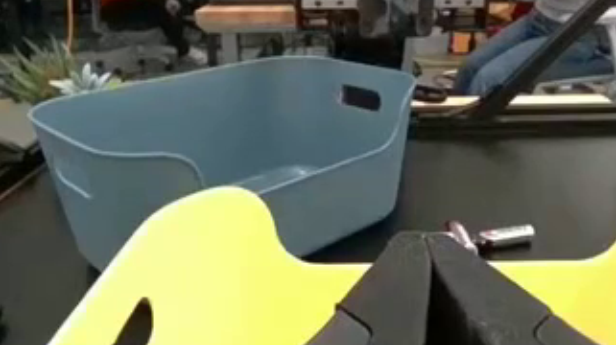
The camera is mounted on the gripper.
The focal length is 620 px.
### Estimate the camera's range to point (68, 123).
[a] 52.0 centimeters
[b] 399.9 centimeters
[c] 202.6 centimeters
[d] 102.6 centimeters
a

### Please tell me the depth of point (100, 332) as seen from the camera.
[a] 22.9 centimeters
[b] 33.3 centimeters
a

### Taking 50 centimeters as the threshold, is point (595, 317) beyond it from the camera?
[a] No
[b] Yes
a

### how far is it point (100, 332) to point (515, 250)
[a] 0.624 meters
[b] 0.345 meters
b

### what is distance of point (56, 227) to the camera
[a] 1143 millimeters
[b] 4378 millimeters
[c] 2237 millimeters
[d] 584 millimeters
d

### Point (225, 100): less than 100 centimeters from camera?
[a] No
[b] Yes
b

